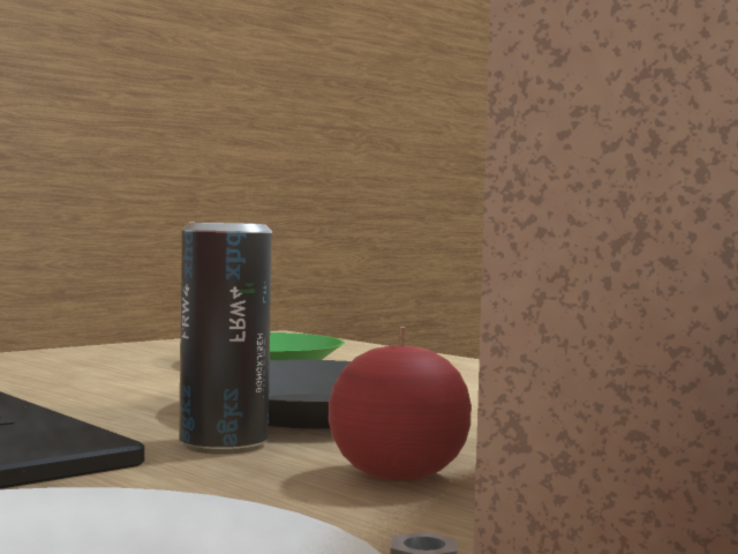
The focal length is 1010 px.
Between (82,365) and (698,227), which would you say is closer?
(698,227)

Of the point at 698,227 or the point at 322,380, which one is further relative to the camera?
the point at 322,380

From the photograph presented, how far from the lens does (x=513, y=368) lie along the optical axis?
33.4 centimetres

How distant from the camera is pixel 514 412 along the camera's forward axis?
33.4 centimetres

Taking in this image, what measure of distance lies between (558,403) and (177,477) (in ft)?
0.889

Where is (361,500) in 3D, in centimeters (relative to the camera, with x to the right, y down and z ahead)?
(-0.4, 11.0, 49.8)

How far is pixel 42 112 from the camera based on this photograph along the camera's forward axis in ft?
8.715

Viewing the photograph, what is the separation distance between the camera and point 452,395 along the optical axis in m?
0.517

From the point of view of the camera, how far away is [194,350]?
1.922 feet

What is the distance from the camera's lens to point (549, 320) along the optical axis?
32.9cm

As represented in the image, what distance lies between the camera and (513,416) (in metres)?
0.335

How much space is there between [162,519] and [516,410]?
6.34 inches

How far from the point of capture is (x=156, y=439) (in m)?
0.625

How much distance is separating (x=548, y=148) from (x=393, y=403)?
0.698ft

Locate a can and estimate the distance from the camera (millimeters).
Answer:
(225,337), 581 millimeters

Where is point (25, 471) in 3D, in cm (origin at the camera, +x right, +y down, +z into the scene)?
(-17.3, 9.8, 51.3)

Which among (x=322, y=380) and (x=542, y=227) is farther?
(x=322, y=380)

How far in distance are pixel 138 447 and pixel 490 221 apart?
0.299m
